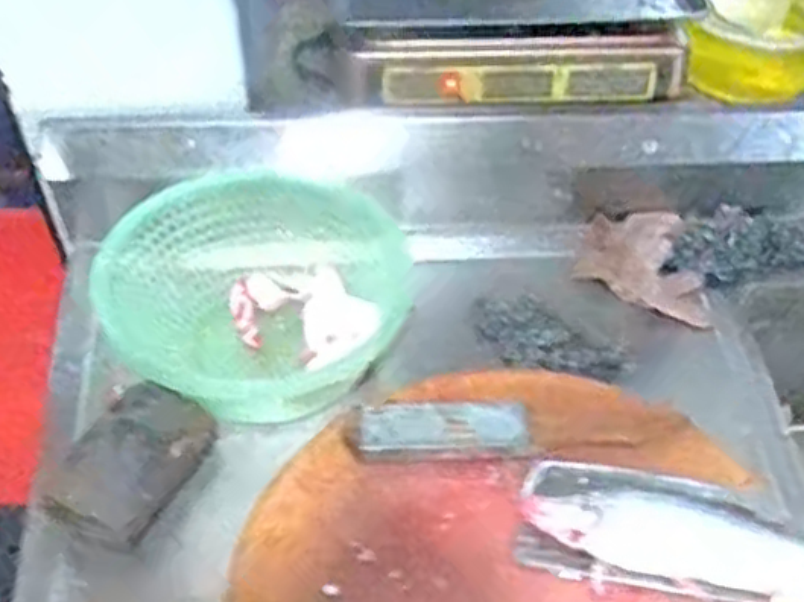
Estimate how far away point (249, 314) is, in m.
0.778
